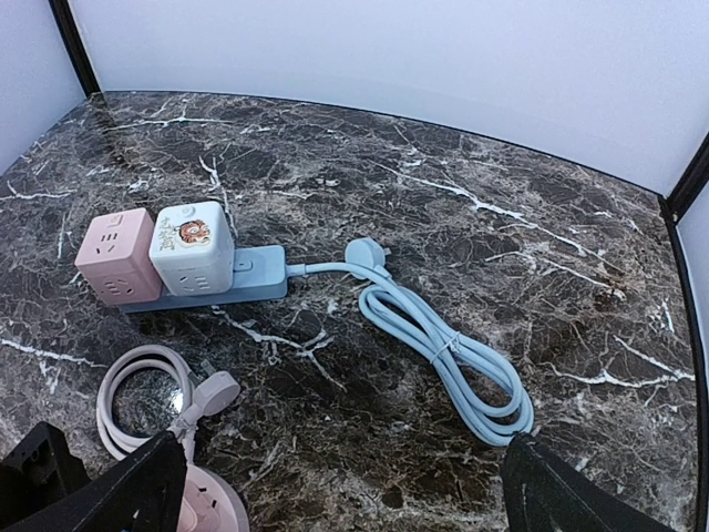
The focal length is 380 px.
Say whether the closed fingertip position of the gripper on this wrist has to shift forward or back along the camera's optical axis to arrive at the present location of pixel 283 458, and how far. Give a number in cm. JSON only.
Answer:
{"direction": "forward", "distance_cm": 16.3}

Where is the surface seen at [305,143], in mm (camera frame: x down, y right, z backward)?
(-163, -51, -483)

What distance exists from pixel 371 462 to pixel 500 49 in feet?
1.615

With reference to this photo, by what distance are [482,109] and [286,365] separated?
43.7 centimetres

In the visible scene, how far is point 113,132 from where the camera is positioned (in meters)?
0.546

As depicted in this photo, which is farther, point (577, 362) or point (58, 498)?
point (577, 362)

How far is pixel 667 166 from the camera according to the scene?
417 mm

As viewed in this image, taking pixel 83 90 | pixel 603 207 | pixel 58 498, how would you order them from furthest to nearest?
pixel 83 90
pixel 603 207
pixel 58 498

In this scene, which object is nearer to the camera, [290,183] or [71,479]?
[71,479]

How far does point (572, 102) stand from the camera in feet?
1.391

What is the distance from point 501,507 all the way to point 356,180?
36.3 cm

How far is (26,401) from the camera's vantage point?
0.270m

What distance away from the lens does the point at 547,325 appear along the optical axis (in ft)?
1.035

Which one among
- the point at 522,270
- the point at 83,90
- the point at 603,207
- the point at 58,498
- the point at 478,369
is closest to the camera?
the point at 58,498

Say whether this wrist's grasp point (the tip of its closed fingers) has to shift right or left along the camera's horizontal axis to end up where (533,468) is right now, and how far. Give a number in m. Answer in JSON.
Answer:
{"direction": "right", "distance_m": 0.046}

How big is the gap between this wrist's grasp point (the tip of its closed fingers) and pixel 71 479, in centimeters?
13.5

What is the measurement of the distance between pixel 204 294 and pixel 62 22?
0.778 metres

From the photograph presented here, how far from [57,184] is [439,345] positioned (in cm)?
58.8

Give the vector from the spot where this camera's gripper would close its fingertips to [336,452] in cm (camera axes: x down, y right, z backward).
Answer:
(8.6, -0.6, -16.6)

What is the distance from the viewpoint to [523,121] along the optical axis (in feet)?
1.573

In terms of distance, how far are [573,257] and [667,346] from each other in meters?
0.147

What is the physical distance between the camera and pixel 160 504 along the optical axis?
0.078 meters

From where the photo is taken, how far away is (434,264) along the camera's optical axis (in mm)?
360

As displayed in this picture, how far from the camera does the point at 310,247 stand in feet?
1.232

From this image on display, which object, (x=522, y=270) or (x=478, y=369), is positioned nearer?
(x=478, y=369)

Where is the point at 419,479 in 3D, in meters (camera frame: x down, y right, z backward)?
(0.155, 0.055, -0.245)

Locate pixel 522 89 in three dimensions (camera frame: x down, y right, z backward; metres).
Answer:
(-0.243, 0.244, -0.442)
